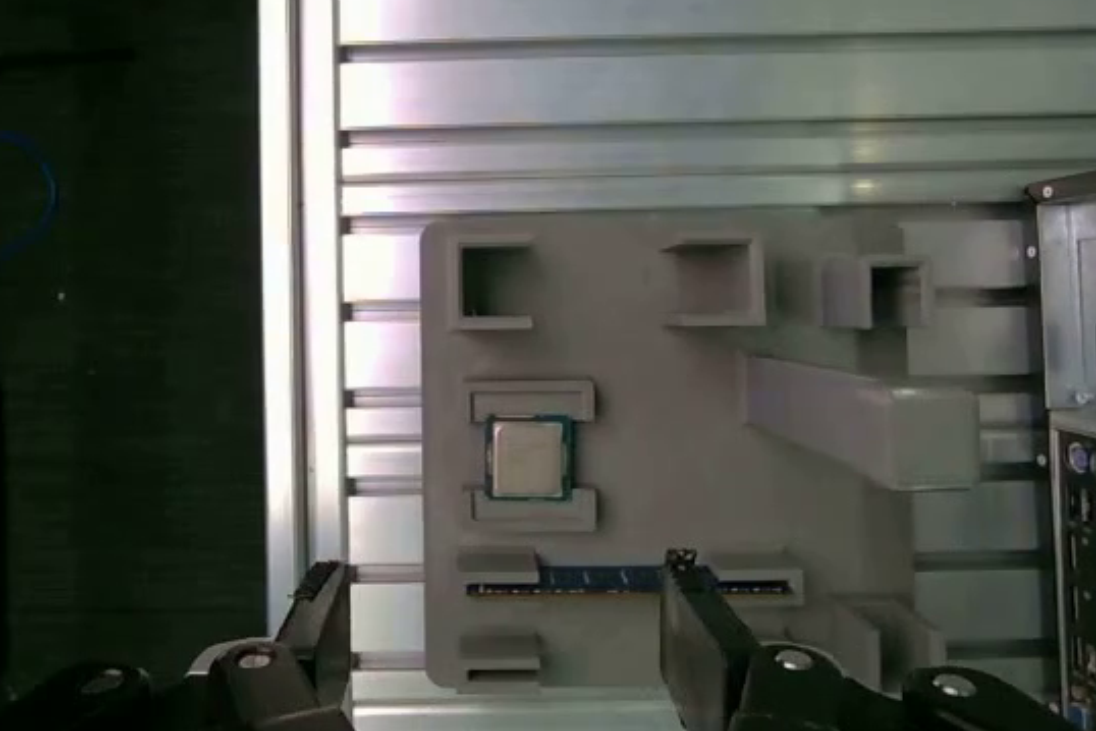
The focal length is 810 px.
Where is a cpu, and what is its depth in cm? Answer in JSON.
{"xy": [524, 459], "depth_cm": 34.6}
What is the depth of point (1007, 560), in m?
0.363
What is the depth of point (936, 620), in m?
0.361
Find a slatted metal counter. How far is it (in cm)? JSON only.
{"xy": [663, 17], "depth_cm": 37.2}
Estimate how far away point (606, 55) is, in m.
0.373
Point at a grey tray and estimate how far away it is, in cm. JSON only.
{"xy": [663, 446], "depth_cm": 35.9}
